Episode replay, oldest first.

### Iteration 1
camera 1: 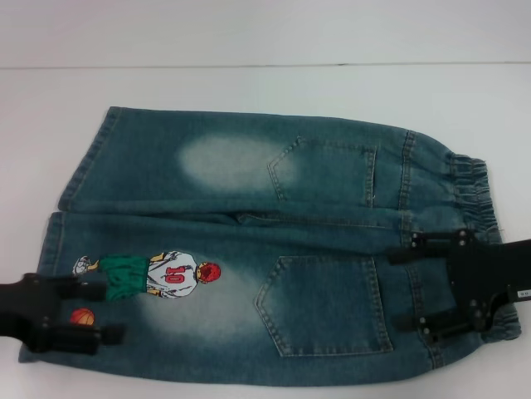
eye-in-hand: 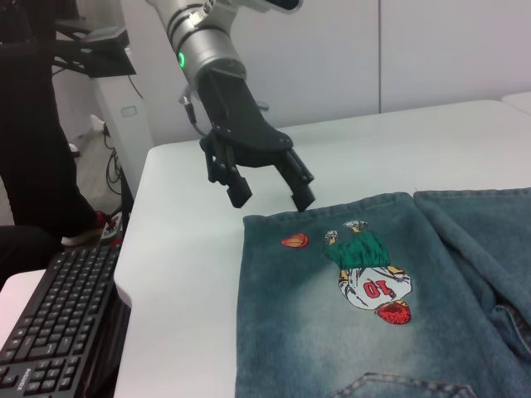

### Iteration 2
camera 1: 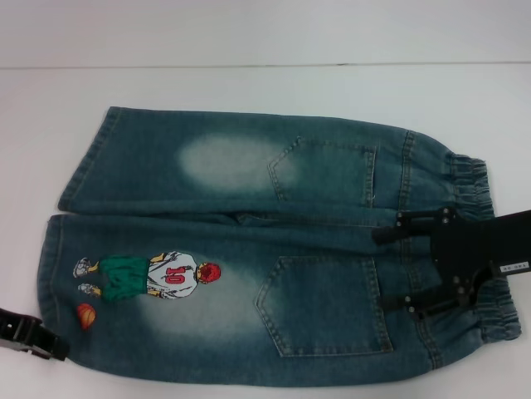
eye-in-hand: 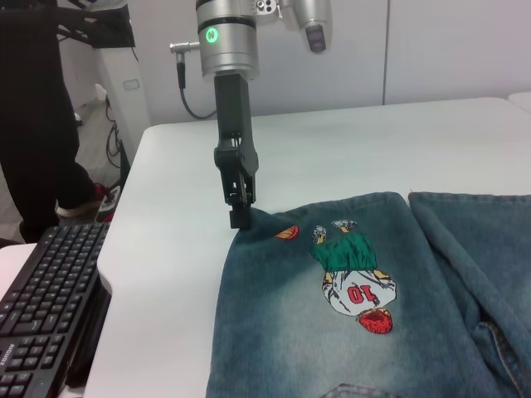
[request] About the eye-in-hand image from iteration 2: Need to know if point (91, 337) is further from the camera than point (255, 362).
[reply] yes
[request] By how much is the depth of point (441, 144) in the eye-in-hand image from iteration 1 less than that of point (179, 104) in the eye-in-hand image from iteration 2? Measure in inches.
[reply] 5.0
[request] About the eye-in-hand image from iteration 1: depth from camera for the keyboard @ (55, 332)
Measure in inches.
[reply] 27.0
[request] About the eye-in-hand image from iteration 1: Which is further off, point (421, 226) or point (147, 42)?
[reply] point (147, 42)
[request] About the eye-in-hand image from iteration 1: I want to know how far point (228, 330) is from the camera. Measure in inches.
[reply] 15.7
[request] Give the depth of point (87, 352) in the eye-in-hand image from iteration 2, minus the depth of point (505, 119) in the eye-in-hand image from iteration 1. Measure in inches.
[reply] -4.1
